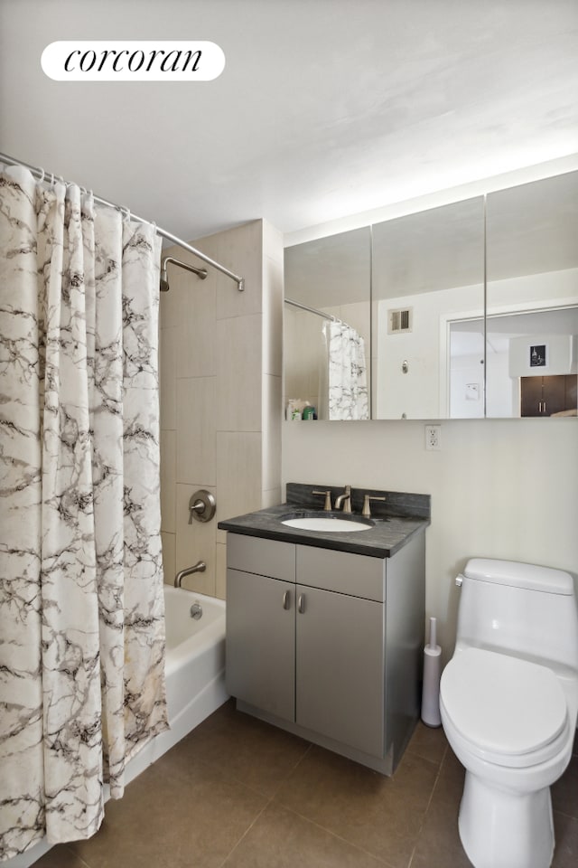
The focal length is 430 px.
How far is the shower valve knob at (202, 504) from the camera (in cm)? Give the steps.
Edges: (202, 489), (202, 523)
Physical size ≈ 19.5 cm
Size in pixels = 523 − 489 = 34 px
Distance from the camera = focal length × physical size ÷ size in pixels = 430 × 19.5 ÷ 34 = 246.6 cm
